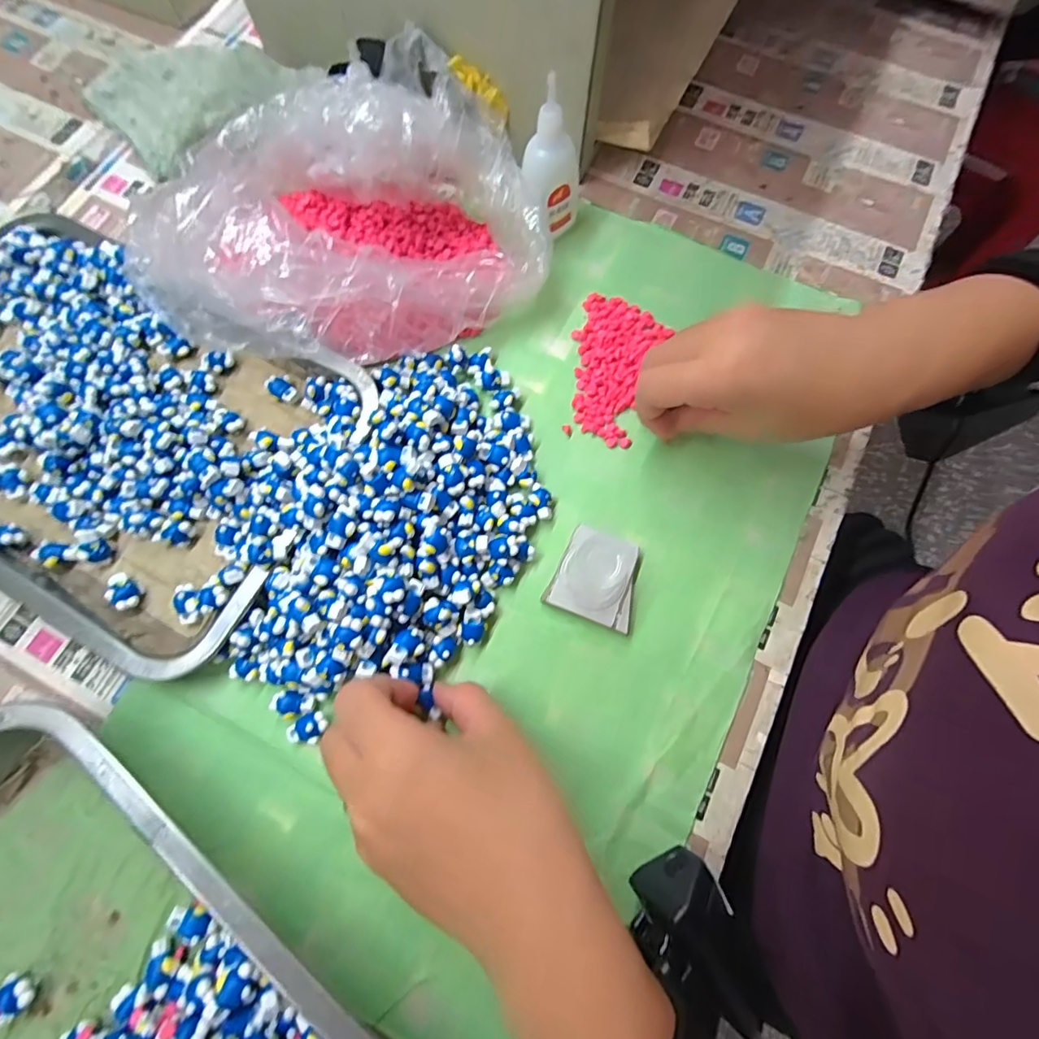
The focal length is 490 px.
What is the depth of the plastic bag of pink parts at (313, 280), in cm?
30.7
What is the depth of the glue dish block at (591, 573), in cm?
28.1
